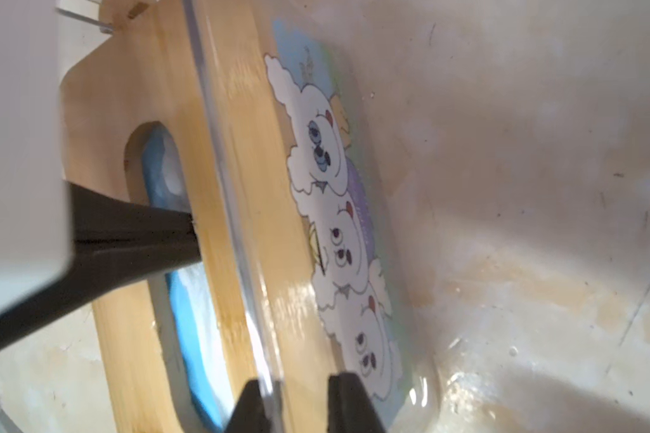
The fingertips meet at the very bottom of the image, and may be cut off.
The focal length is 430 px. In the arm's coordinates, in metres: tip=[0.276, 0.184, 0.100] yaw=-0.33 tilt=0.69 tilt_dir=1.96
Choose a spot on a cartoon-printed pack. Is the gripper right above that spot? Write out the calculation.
Cartoon-printed pack: at (329, 187)
Going straight down, the gripper lands at: (305, 404)
Error right in the image: about -0.015 m (measured in the arm's xy plane; from this camera angle, the point appears right of the landing spot)
Error up in the image: about 0.046 m
Image right, in the arm's axes = (cos(yaw), sin(yaw)) = (cos(-0.33), sin(-0.33)) = (0.946, -0.324)
Image up, in the arm's axes = (-sin(yaw), cos(yaw)) = (0.324, 0.946)
Move = error right * image right + error up * image up = -0.015 * (0.946, -0.324) + 0.046 * (0.324, 0.946) = (0.001, 0.048) m
Goal = tip + move = (0.276, 0.184) + (0.001, 0.048) = (0.277, 0.232) m
Length of the move = sqrt(0.001^2 + 0.048^2) = 0.048 m
Lined up (within 0.02 m)? 0.048 >= 0.02, so no
